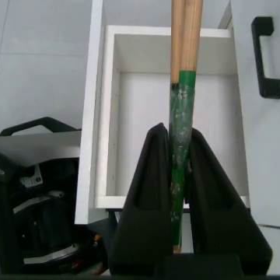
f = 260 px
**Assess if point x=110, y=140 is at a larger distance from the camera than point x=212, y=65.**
No

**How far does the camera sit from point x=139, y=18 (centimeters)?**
105.0

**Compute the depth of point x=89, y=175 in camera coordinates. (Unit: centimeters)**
36.0

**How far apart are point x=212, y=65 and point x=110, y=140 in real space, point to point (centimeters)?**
29.3

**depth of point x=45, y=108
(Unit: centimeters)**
100.1

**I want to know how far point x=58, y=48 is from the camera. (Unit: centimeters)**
106.3

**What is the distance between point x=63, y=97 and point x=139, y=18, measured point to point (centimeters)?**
45.9

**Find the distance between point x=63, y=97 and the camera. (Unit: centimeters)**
100.3

